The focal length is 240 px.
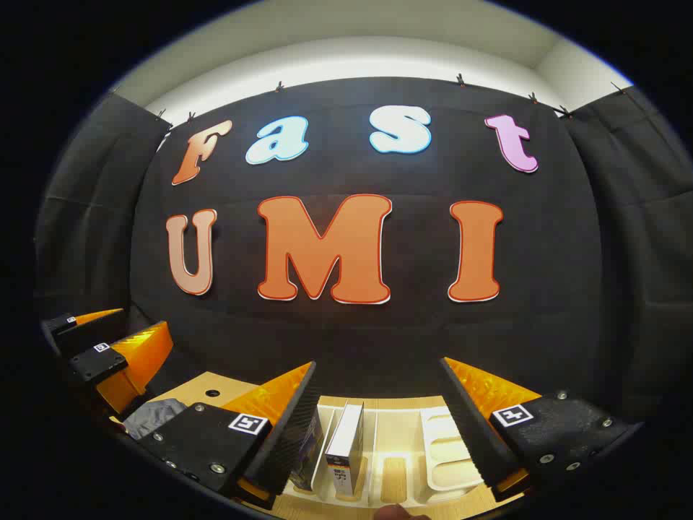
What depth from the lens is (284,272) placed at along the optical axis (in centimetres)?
60.2

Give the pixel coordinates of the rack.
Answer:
[444,451]

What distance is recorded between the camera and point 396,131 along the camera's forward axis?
555 mm

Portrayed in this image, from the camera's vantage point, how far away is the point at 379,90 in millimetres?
563

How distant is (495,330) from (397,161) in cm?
59.9

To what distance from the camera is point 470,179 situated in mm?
524

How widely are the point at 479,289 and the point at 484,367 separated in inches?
11.76

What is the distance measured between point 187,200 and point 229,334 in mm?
545

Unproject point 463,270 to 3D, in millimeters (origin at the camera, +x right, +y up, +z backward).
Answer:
(294, -29, -536)

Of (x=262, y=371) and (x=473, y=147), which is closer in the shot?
(x=473, y=147)

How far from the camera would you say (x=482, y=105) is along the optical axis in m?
0.51

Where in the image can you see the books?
[345,448]

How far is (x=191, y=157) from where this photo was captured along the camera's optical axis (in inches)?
26.81

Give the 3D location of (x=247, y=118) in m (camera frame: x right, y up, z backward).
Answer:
(-0.381, 0.587, -0.653)

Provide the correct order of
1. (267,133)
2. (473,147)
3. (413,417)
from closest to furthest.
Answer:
(413,417) → (473,147) → (267,133)

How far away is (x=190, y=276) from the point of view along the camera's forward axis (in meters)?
0.67

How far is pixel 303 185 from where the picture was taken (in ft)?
1.95

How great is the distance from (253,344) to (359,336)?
34.5 cm

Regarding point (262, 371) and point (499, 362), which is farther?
point (262, 371)
